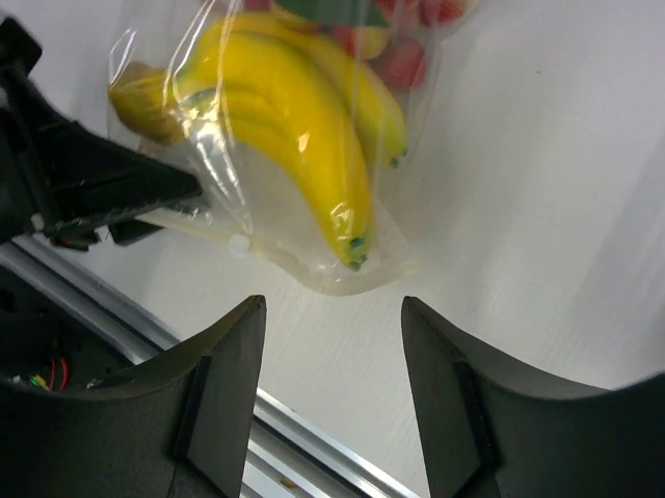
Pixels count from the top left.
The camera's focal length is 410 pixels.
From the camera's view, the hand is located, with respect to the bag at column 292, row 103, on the right.
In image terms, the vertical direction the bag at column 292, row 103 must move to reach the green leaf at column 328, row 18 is up.
